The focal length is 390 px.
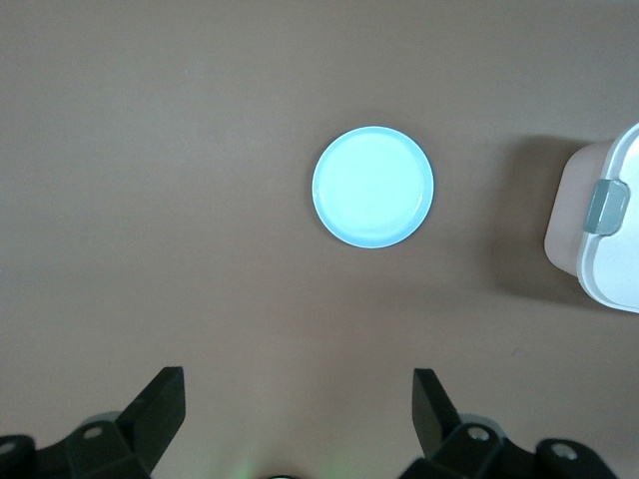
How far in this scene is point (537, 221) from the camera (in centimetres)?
61.5

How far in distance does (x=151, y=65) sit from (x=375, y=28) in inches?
13.70

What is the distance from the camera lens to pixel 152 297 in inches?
25.65

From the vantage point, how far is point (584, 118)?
588mm

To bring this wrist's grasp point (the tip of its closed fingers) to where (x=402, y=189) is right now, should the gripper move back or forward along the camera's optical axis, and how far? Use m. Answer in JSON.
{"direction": "forward", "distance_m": 0.440}

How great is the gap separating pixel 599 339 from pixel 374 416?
0.401 meters

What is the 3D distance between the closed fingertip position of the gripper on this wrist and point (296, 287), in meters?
0.479

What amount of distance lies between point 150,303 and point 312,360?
291 mm

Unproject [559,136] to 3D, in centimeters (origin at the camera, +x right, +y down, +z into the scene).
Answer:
(36.6, -16.7, 59.3)

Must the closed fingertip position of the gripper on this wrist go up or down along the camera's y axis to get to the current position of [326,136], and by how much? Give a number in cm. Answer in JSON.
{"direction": "up", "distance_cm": 23.0}

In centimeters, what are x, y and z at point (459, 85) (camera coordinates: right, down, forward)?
(20.9, -24.2, 58.6)

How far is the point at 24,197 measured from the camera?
2.067 feet

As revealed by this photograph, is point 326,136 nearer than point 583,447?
No

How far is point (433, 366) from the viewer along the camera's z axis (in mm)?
658

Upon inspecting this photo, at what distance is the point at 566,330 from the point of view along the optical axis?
64.2 cm

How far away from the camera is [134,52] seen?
23.23 inches

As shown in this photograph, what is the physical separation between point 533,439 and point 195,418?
1.968ft

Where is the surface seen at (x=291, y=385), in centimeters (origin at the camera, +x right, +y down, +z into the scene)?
(-5.5, 24.6, 67.0)

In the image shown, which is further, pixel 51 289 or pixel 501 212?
pixel 51 289

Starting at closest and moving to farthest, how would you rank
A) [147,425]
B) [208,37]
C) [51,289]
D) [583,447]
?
1. [583,447]
2. [147,425]
3. [208,37]
4. [51,289]

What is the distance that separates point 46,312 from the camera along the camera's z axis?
661 millimetres

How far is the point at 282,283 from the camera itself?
642mm

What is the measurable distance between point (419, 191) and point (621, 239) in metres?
0.263

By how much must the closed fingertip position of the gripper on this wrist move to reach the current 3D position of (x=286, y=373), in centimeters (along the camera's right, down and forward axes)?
(-5.3, 16.2, 50.3)

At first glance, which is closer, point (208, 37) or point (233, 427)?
point (208, 37)

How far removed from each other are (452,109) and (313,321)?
15.96 inches

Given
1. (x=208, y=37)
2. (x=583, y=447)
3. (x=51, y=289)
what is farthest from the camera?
(x=51, y=289)
